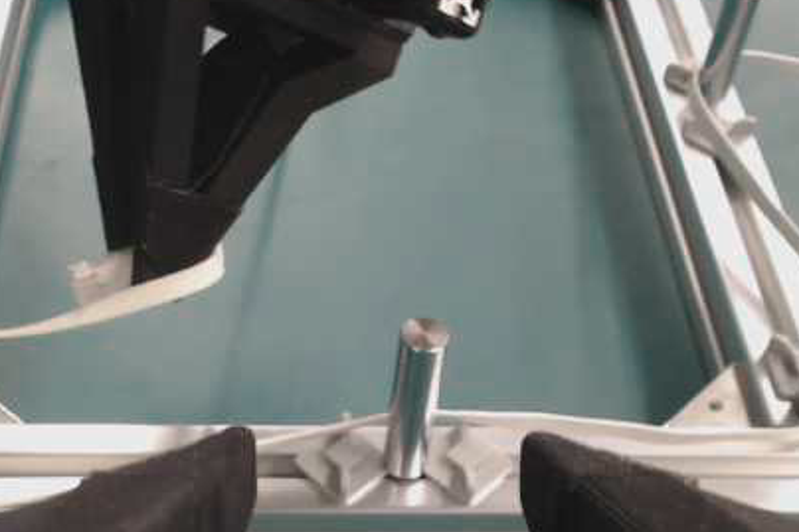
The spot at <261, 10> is 16.2 cm above the table.
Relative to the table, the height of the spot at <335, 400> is 0.0 cm.
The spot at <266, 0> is 16.4 cm above the table.
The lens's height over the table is 30.1 cm.
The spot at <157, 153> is 13.8 cm above the table.
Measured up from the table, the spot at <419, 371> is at 7.2 cm.
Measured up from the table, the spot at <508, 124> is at 0.0 cm.
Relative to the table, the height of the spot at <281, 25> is 15.6 cm.
